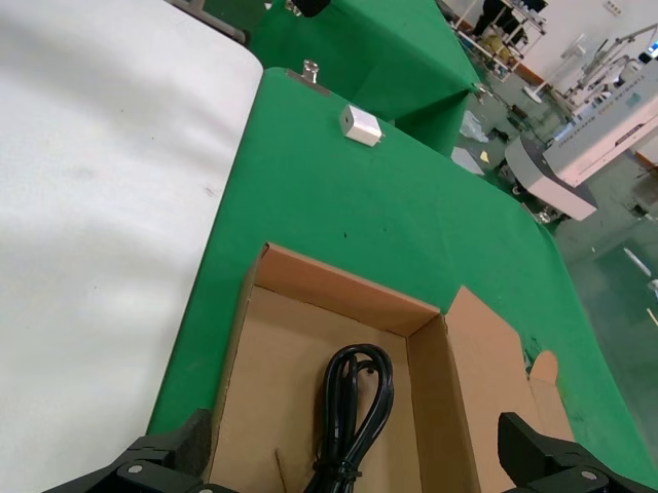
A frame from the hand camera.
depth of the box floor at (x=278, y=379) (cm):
30.6
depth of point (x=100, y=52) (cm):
42.1
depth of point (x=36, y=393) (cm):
22.3
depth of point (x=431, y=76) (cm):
109.9
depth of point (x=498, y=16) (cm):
477.2
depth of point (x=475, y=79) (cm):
117.9
